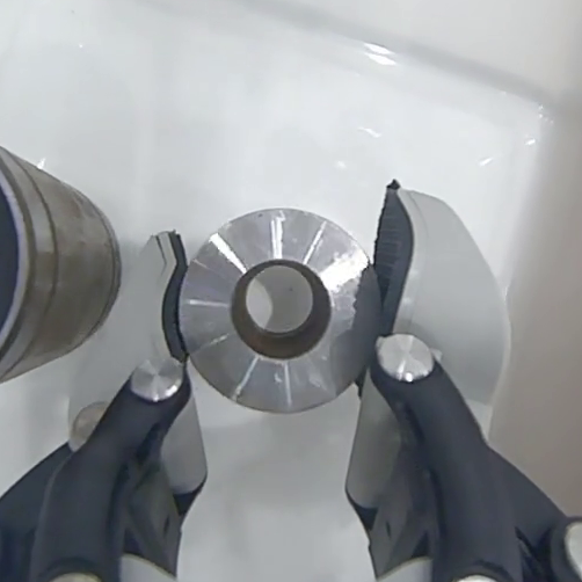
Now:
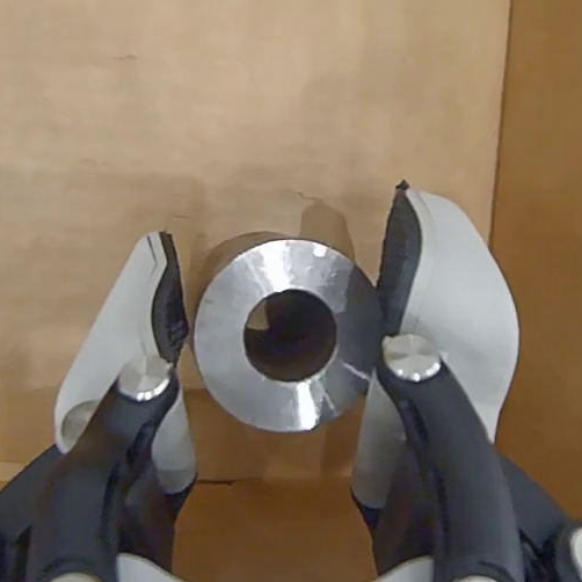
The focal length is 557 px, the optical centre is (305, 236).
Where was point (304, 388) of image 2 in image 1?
moved
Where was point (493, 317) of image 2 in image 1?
moved
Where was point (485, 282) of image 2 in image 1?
moved
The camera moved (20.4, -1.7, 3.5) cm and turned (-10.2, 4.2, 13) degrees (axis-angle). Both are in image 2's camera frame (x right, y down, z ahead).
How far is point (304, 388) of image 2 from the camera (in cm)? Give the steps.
Same point in image 1: it moved, so can't triangulate
Depth by eye ≈ 10.6 cm
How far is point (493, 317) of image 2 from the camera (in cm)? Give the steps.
Same point in image 1: it moved, so can't triangulate
Depth by eye ≈ 10.0 cm
